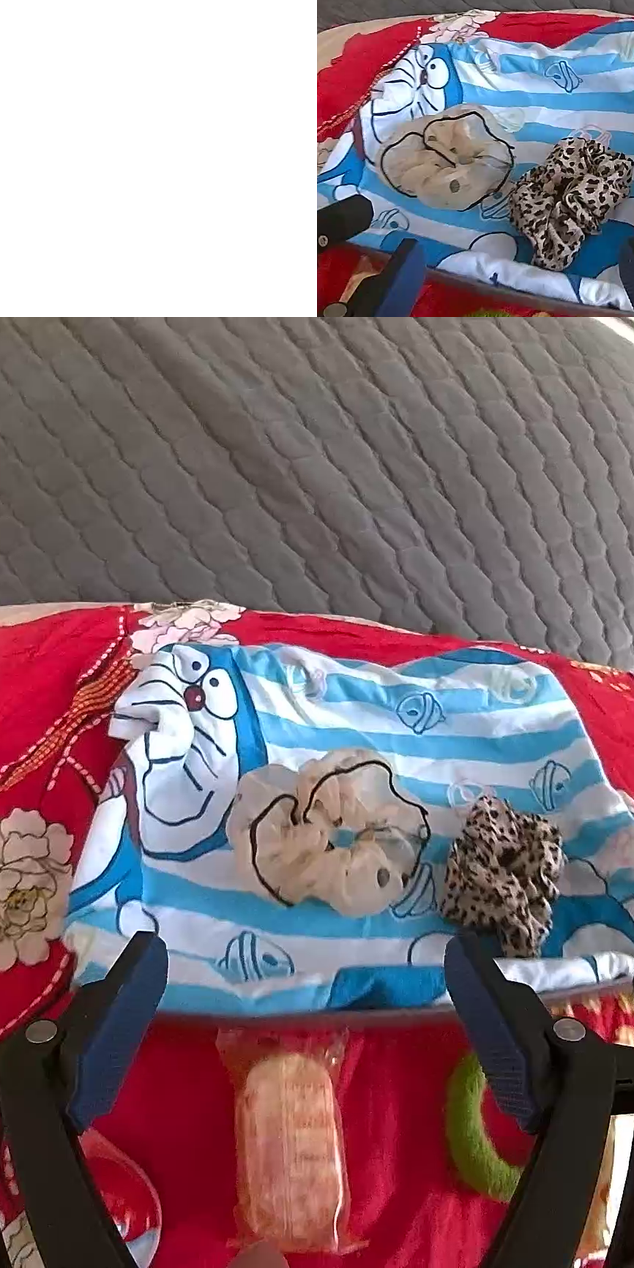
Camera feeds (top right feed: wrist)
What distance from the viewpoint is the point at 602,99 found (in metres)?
0.284

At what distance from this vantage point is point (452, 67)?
35.9 centimetres

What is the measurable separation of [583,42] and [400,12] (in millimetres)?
441

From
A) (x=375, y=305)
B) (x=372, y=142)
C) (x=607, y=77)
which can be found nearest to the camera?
(x=375, y=305)

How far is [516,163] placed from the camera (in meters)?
0.276

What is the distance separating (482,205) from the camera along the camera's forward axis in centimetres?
26.2

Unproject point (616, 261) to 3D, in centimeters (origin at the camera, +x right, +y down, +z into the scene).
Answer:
(9.0, 6.7, 19.5)

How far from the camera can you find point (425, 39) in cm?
45.8

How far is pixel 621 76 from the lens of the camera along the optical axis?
0.861 feet

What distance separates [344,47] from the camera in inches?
21.59

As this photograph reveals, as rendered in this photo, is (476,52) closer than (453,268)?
No

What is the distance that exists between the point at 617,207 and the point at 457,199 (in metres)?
0.117

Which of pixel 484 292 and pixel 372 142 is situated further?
pixel 372 142

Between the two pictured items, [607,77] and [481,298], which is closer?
[481,298]

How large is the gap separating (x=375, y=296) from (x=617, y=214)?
0.185 m

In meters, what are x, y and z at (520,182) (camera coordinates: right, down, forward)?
(0.032, 0.017, 0.236)

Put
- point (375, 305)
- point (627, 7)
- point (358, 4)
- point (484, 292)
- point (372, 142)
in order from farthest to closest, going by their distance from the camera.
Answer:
point (358, 4) → point (627, 7) → point (372, 142) → point (484, 292) → point (375, 305)

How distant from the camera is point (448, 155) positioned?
0.857 ft

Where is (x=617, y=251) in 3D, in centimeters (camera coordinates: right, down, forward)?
(9.1, 6.2, 19.9)

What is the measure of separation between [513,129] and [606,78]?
0.097m

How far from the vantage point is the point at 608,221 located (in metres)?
0.218

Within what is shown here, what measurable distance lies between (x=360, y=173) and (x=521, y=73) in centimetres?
18.7

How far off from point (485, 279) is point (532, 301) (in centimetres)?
3.0
